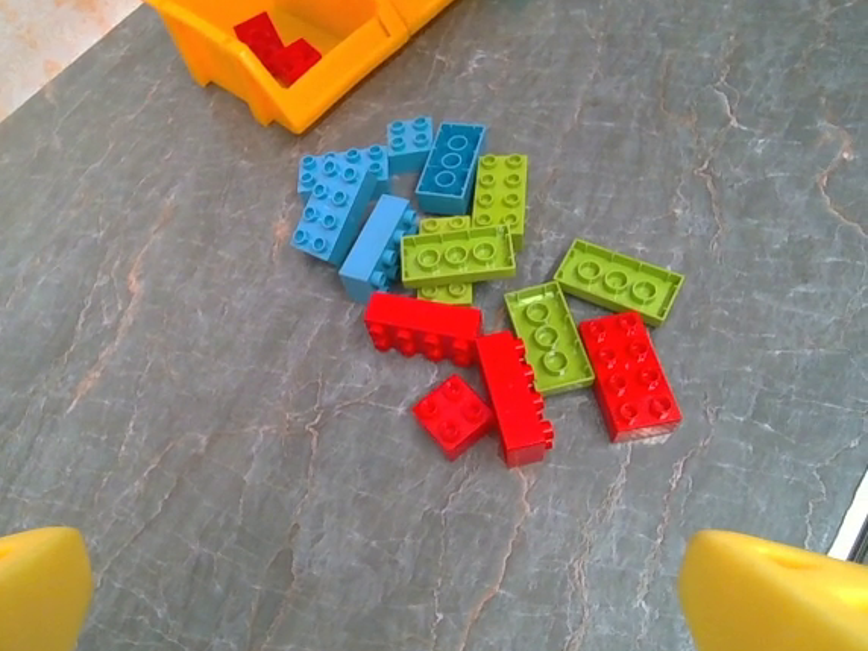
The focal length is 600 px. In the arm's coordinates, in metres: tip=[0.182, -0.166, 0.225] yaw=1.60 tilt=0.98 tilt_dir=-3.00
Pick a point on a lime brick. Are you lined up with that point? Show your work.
Lime brick: pixel (597, 273)
Going straight down, the gripper lands at: (467, 635)
Offset right in the image ≈ 0.090 m
Offset up in the image ≈ 0.185 m
Image right, in the arm's axes = (cos(yaw), sin(yaw)) = (cos(1.60), sin(1.60)) = (-0.029, 1.000)
Image up, in the arm's axes = (-sin(yaw), cos(yaw)) = (-1.000, -0.029)
Move = offset right × image right + offset up × image up = 0.090 × (-0.029, 1.000) + 0.185 × (-1.000, -0.029) = (-0.188, 0.085) m
New position = tip + move = (0.182, -0.166) + (-0.188, 0.085) = (-0.006, -0.081) m
Distance to move = √((-0.188)² + 0.085²) = 0.206 m
Lined up (within 0.02 m)? 0.206 ≥ 0.02, so no
